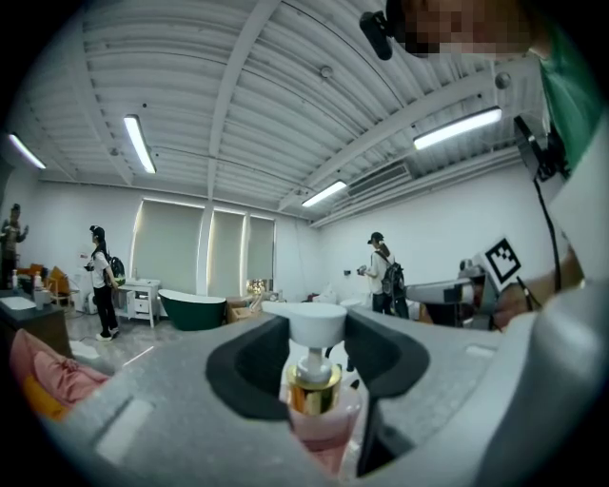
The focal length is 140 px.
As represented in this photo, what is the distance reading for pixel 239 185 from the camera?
10.506 feet

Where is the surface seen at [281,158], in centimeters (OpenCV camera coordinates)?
(-56.3, -158.4, 255.1)

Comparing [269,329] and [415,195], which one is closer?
[269,329]

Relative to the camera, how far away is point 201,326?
1989mm

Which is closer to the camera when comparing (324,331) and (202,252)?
(324,331)

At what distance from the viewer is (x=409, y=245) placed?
2742 millimetres

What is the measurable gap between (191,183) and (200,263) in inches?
78.08

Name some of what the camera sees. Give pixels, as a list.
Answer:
- bottle (318, 419)

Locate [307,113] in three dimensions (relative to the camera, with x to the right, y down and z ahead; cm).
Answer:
(-3.4, -183.0, 169.0)

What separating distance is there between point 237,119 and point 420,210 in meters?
3.794

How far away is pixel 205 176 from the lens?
106.06 inches

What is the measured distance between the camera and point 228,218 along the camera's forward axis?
358.1 cm

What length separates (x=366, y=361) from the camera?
0.072 metres

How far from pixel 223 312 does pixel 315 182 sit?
3.205 m

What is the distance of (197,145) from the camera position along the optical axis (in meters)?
1.871

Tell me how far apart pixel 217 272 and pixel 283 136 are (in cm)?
331.7

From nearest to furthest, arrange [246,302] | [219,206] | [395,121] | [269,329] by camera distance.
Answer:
[269,329], [395,121], [246,302], [219,206]

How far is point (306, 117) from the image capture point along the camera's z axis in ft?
5.745
